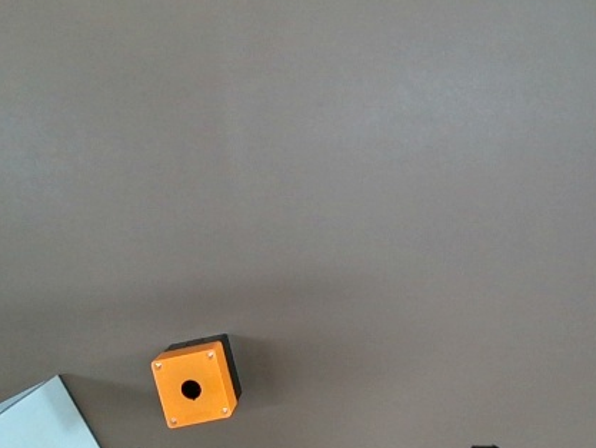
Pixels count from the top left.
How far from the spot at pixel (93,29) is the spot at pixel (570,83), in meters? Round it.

0.53 meters

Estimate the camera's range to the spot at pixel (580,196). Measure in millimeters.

595 millimeters

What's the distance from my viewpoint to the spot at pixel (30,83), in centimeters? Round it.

65 centimeters

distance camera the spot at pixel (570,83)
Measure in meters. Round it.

0.59 meters

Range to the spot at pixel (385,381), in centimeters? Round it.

64 centimeters

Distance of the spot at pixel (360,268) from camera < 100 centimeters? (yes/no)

yes

